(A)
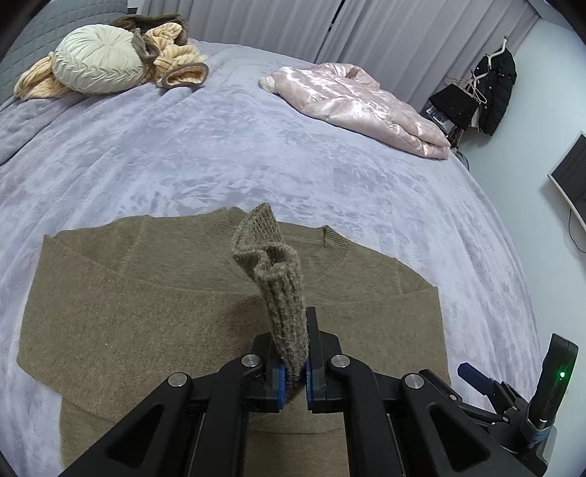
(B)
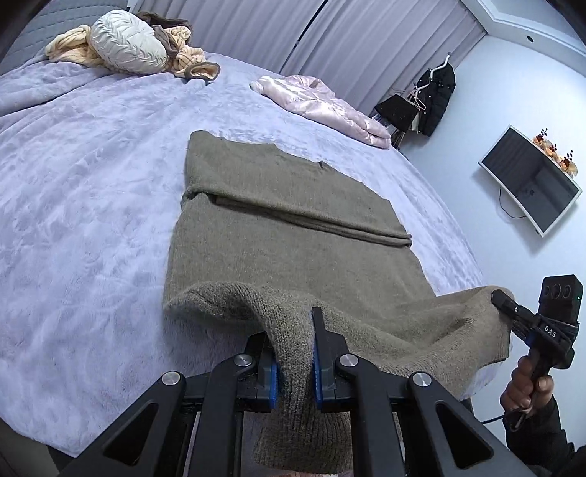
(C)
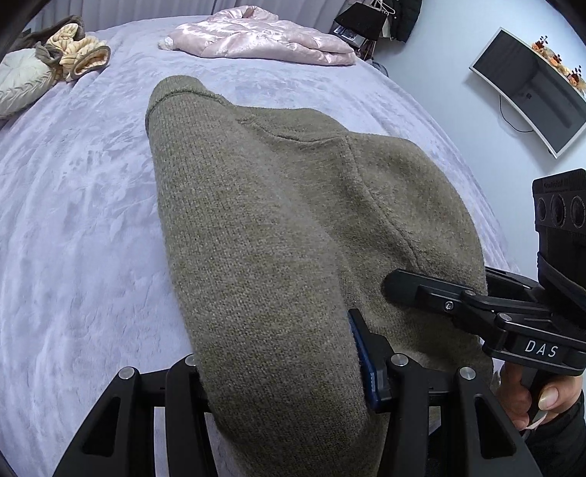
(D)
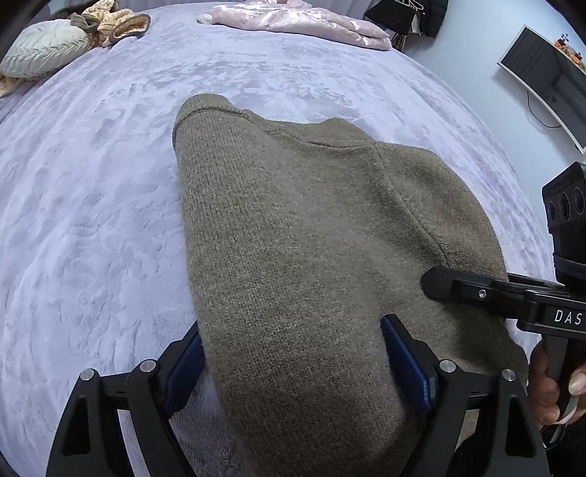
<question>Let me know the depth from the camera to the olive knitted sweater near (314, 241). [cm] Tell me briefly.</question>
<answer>Depth: 9.8 centimetres.</answer>
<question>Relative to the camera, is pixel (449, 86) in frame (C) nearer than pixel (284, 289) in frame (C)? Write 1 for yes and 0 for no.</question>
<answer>0</answer>
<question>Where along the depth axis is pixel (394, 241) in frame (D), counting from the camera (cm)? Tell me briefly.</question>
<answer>Roughly 13.5 centimetres from the viewpoint.</answer>
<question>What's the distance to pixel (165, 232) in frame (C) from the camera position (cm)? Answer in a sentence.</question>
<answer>It's roughly 8.3 centimetres from the lens.</answer>
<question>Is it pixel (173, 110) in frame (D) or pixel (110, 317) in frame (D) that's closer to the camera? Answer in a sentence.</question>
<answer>Pixel (110, 317) in frame (D) is closer to the camera.</answer>
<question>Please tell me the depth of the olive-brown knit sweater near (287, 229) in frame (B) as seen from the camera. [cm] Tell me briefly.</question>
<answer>Approximately 30.7 centimetres.</answer>
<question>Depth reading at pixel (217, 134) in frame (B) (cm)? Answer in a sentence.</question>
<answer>Its depth is about 42.4 centimetres.</answer>
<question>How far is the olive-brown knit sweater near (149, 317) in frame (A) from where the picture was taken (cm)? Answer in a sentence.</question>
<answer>It's about 18.0 centimetres away.</answer>
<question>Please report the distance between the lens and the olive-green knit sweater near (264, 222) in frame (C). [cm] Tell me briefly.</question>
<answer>About 9.3 centimetres.</answer>
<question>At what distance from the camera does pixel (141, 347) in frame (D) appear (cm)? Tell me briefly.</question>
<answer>Roughly 9.8 centimetres from the viewpoint.</answer>
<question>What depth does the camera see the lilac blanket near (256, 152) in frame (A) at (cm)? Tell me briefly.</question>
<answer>Looks like 37.6 centimetres.</answer>
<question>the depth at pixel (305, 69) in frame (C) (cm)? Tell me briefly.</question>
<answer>Somewhere near 54.8 centimetres.</answer>
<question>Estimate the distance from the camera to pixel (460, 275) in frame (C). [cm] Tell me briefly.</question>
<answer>Around 10.4 centimetres.</answer>
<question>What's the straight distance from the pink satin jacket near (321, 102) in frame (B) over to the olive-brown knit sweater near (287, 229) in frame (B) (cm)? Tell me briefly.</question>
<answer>71.8 centimetres or so.</answer>
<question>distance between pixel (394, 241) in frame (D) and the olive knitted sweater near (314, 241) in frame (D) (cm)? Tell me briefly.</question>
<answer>approx 6.4 centimetres</answer>
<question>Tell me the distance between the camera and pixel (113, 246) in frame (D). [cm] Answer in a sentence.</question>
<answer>The depth is 12.2 centimetres.</answer>
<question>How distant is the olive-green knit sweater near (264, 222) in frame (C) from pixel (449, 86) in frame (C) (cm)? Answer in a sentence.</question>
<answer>The distance is about 169.4 centimetres.</answer>
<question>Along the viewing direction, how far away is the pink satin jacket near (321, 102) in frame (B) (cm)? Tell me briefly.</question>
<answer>Around 80.0 centimetres.</answer>
